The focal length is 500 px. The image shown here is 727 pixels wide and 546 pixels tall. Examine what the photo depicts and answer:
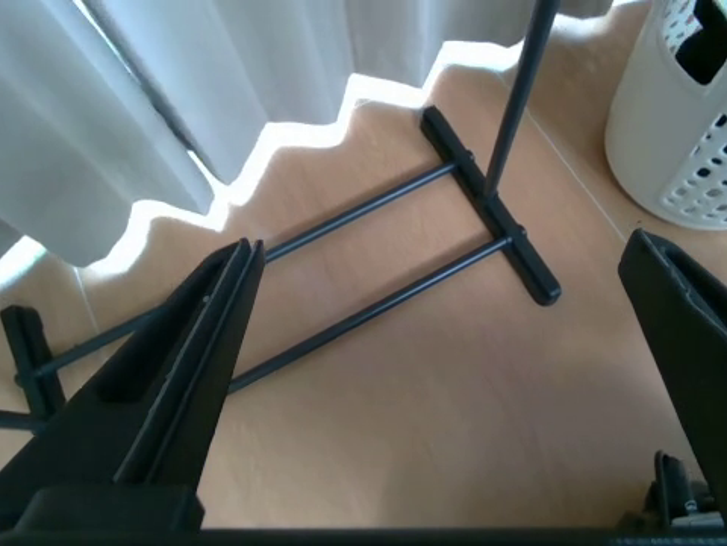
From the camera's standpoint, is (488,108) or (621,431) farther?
(488,108)

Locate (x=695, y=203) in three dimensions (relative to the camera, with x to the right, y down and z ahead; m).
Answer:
(0.513, -0.107, 0.718)

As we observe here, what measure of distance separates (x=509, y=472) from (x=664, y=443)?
0.235 m

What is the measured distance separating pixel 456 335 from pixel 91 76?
1.941ft

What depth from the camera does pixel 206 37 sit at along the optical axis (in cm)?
65.5

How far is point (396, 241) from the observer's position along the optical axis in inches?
33.23

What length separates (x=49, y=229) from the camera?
2.444 feet

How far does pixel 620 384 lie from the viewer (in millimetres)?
728

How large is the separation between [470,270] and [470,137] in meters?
0.263

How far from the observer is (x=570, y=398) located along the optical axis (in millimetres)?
730

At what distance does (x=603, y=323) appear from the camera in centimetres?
76.2

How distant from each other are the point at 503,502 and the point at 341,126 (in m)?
0.690

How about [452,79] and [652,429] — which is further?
[452,79]

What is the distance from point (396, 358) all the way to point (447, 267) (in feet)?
0.555

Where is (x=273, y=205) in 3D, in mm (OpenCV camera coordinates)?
(-157, -120, 890)

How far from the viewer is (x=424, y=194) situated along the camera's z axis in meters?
0.869

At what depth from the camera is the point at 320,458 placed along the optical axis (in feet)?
2.421

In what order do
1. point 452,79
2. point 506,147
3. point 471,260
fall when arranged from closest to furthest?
point 506,147 → point 471,260 → point 452,79

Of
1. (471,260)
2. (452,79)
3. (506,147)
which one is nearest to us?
(506,147)

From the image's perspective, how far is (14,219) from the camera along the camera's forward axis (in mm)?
696

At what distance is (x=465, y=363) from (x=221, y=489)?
40.6 cm

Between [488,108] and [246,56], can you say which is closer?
[246,56]

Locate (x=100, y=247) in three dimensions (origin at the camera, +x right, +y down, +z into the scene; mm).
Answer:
(-427, -41, 840)
